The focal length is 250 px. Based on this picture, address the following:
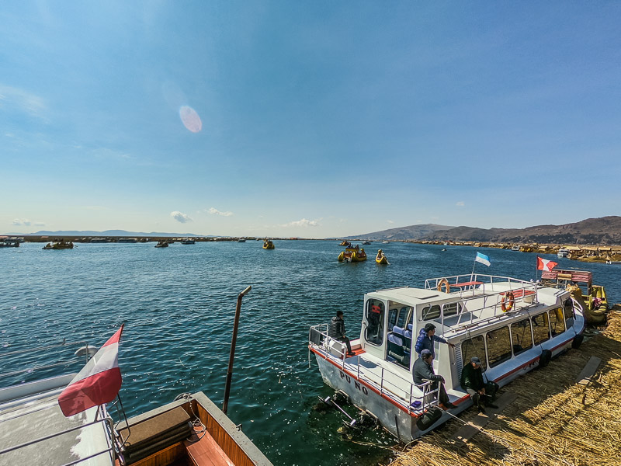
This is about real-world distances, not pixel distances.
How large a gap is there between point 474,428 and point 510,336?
5234 mm

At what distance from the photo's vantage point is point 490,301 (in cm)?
1355

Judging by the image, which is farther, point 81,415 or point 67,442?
point 81,415

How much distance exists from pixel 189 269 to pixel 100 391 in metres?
50.4

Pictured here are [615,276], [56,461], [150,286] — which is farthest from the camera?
[615,276]

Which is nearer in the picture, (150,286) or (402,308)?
(402,308)

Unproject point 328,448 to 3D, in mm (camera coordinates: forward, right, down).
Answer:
(8508, 623, 7357)

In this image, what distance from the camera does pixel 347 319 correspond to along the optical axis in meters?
21.5

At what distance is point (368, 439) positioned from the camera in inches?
343

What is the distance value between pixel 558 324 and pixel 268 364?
16.3m

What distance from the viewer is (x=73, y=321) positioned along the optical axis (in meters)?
20.5

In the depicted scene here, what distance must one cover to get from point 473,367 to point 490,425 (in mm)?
1610

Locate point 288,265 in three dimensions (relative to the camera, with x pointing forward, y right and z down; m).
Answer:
(59.59, -5.29, 7.71)

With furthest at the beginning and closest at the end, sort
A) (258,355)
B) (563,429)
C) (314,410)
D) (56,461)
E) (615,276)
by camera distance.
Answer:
(615,276), (258,355), (314,410), (563,429), (56,461)

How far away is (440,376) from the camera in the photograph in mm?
8164

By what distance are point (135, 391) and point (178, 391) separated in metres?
1.98

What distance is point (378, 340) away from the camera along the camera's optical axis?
10938mm

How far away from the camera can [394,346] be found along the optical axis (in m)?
10.5

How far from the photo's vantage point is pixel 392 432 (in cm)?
855

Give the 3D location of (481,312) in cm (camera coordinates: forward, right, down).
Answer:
(1177, 808, 376)

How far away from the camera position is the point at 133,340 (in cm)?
1684

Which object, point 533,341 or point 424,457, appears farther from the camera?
point 533,341

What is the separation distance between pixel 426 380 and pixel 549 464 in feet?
10.4
